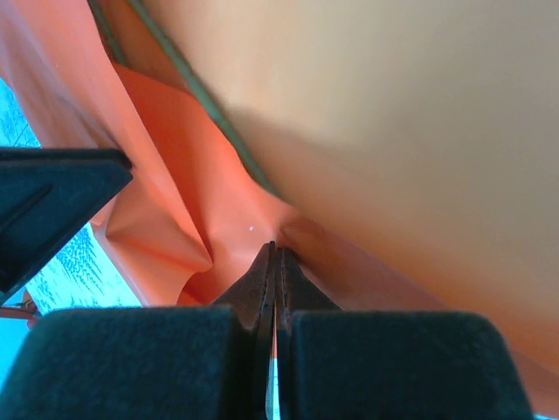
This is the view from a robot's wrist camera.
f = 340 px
Prompt: What distance is the spot at pixel [141, 234] from the camera at?
Response: 7.8in.

Prompt: How big is the depth gap between the spot at pixel [62, 84] and the spot at pixel [51, 218]?
Response: 1.1in.

Prompt: what is distance between the spot at pixel [62, 84] and the spot at pixel [141, 234]
Response: 3.8in.

Prompt: Give an estimate of the distance between the spot at pixel [111, 266] and the spot at pixel [544, 108].
Response: 12.5in.

Prompt: The spot at pixel [544, 108] or the spot at pixel [111, 266]: which one is farther away from the camera?
Response: The spot at pixel [111, 266].

